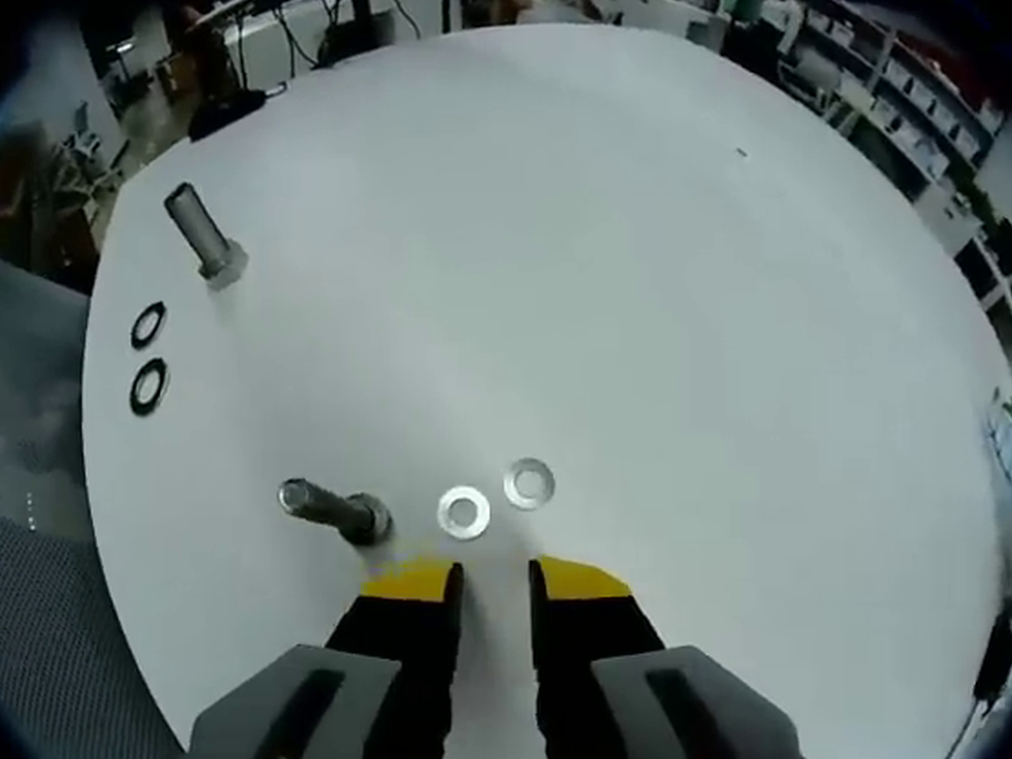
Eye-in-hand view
For the small silver washer at 461,494, the width is two centimetres.
